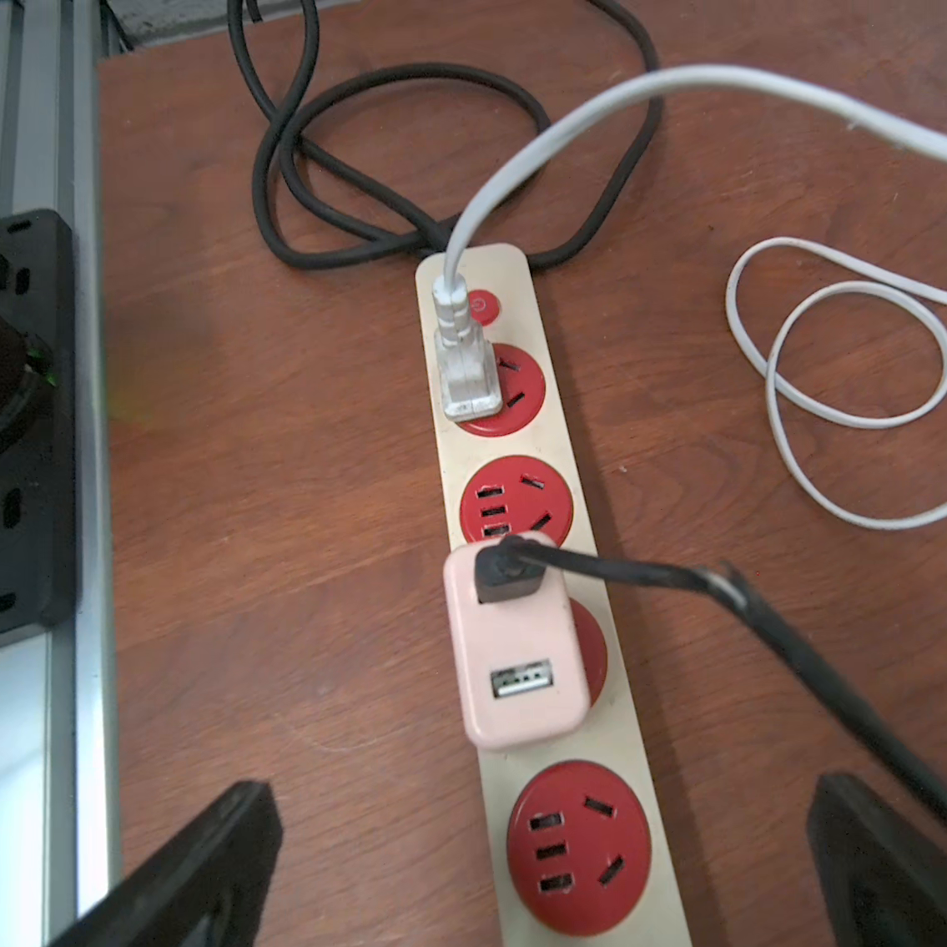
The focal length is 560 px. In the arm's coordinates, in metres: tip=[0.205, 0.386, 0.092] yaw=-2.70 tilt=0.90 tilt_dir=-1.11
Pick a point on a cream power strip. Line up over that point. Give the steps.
Cream power strip: pixel (581, 863)
Going straight down, the gripper lands at: (554, 800)
Gap right in the image ~ 0.007 m
Gap up in the image ~ -0.013 m
Image right, in the arm's axes = (cos(yaw), sin(yaw)) = (cos(-2.70), sin(-2.70)) = (-0.904, -0.427)
Image up, in the arm's axes = (-sin(yaw), cos(yaw)) = (0.427, -0.904)
Move = gap right * image right + gap up * image up = 0.007 * (-0.904, -0.427) + (-0.013) * (0.427, -0.904) = (-0.012, 0.009) m
Goal = tip + move = (0.205, 0.386) + (-0.012, 0.009) = (0.193, 0.395) m
Distance to move = sqrt((-0.012)**2 + 0.009**2) = 0.015 m
Lined up to begin with (within 0.02 m)? 0.015 < 0.02, so yes
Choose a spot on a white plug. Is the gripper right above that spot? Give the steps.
White plug: pixel (470, 384)
Going straight down, the gripper lands at: (554, 800)
Gap right in the image ~ -0.027 m
Gap up in the image ~ 0.111 m
Image right, in the arm's axes = (cos(yaw), sin(yaw)) = (cos(-2.70), sin(-2.70)) = (-0.904, -0.427)
Image up, in the arm's axes = (-sin(yaw), cos(yaw)) = (0.427, -0.904)
Move = gap right * image right + gap up * image up = -0.027 * (-0.904, -0.427) + 0.111 * (0.427, -0.904) = (0.072, -0.089) m
Goal = tip + move = (0.205, 0.386) + (0.072, -0.089) = (0.277, 0.297) m
Distance to move = sqrt(0.072**2 + (-0.089)**2) = 0.114 m
Lined up (within 0.02 m)? 0.114 >= 0.02, so no
